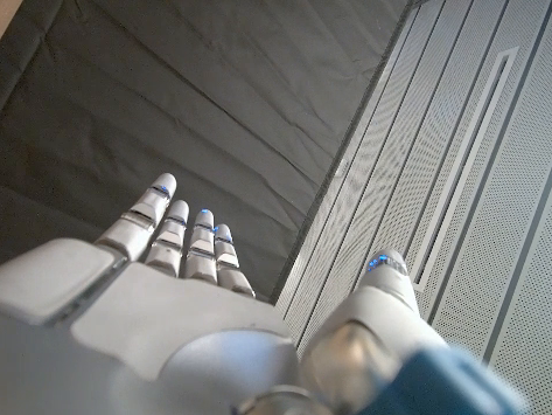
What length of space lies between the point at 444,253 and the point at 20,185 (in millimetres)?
1479

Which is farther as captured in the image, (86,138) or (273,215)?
(273,215)

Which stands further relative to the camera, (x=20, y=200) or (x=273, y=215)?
(x=273, y=215)

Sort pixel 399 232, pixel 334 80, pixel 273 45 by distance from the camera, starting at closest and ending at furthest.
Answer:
pixel 273 45 < pixel 334 80 < pixel 399 232

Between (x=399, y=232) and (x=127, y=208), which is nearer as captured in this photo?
(x=127, y=208)

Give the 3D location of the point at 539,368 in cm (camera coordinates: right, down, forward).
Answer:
(80.7, 46.4, 90.2)

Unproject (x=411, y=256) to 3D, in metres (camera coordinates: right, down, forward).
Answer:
(0.642, 0.222, 1.344)

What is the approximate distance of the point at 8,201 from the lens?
1.494 ft

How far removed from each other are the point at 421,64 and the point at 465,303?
1439 millimetres

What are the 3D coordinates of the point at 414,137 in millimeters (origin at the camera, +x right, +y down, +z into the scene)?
(794, -373, 1649)

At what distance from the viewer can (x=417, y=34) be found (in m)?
2.063

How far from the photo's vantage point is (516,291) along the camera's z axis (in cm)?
101.8

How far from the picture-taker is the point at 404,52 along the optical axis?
82.36 inches

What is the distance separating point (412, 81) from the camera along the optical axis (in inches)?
73.97

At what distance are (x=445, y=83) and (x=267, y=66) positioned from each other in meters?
1.387

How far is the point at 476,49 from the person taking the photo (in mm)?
1604

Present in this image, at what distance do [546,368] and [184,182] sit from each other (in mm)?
1193

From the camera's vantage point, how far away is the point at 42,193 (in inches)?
19.03

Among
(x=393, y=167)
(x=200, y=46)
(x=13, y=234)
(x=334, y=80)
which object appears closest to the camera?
(x=13, y=234)

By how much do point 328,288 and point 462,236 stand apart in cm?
70.9

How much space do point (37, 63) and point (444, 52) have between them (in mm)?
2066

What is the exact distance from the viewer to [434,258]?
126.1 cm

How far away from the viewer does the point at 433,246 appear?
129.2cm
